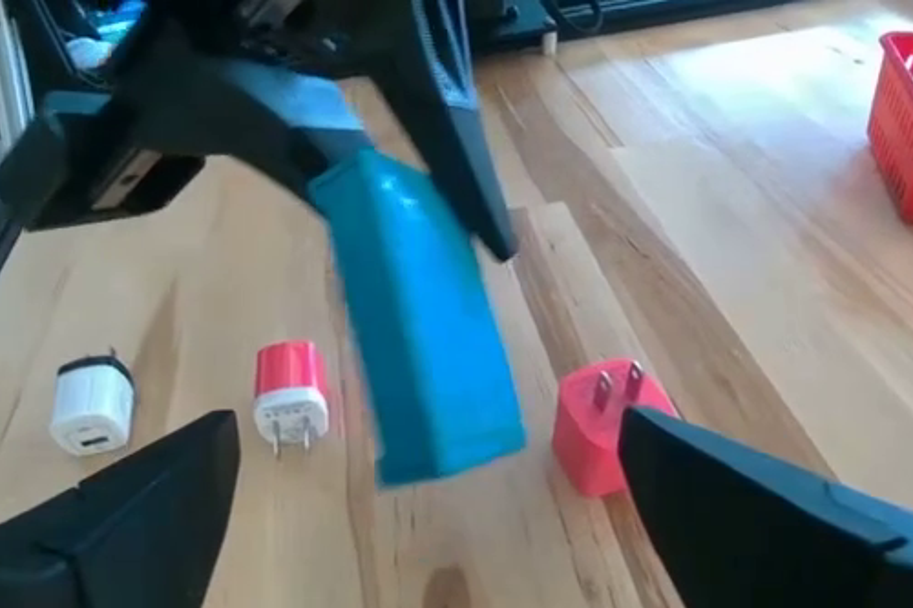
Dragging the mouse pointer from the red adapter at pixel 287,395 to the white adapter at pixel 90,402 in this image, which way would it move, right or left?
left
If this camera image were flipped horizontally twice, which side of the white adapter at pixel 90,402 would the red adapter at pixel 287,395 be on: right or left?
right
